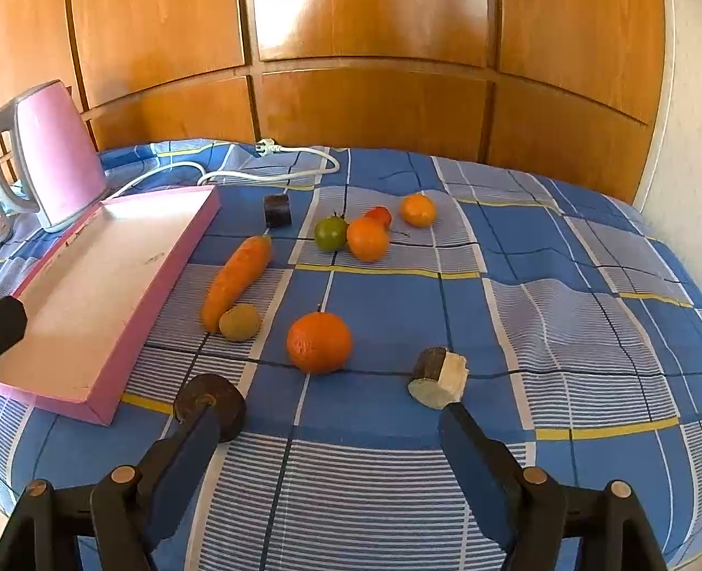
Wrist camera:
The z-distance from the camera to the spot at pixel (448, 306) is 25.4 cm.
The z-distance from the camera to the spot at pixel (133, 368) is 19.6 cm.
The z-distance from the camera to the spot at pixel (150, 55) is 41.3 cm.
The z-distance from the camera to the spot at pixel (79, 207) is 38.6 cm.
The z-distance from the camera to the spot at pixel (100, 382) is 15.4 cm.
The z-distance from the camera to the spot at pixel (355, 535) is 12.7 cm.
